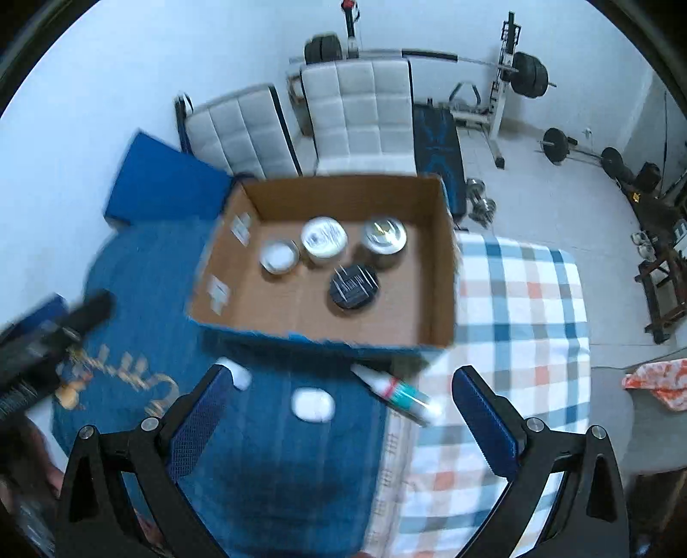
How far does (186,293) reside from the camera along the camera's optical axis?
0.45m

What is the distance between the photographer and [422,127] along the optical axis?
4.380ft

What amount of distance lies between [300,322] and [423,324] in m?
0.18

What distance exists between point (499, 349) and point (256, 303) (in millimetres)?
385

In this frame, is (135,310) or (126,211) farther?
(126,211)

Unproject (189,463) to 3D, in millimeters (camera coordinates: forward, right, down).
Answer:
(62, -50, 56)

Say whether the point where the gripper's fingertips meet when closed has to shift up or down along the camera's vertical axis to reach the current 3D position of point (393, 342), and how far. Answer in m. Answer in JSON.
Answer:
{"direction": "down", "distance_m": 0.034}

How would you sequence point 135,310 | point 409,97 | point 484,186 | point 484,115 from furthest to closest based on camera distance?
point 484,115, point 484,186, point 409,97, point 135,310

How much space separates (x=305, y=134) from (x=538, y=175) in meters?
1.75

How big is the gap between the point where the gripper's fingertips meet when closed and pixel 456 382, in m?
0.06

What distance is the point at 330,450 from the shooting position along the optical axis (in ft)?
1.03

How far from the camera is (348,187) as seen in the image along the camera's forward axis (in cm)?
38.2

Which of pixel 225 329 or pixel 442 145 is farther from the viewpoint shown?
pixel 442 145

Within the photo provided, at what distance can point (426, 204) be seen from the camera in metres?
0.38

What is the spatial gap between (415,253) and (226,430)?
1.346ft

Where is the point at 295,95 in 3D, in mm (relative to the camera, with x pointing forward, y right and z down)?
(1462, -323, -1384)

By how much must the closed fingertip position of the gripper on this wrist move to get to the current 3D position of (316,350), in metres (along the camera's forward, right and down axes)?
(0.191, -0.032, 0.035)

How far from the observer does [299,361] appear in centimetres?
36.9

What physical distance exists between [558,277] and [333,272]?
0.40 metres

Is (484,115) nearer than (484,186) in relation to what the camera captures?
No

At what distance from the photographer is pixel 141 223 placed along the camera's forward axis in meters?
0.54

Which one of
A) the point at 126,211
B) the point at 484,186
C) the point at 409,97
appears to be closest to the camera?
the point at 126,211

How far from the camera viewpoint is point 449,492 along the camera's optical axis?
0.861ft

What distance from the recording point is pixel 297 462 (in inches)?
12.22

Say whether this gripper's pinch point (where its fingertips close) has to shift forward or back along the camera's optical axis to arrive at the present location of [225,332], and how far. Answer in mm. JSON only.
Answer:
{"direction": "forward", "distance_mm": 177}

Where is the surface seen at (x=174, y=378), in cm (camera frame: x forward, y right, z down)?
(38.3, -29.6, 15.4)

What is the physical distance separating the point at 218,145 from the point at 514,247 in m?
0.98
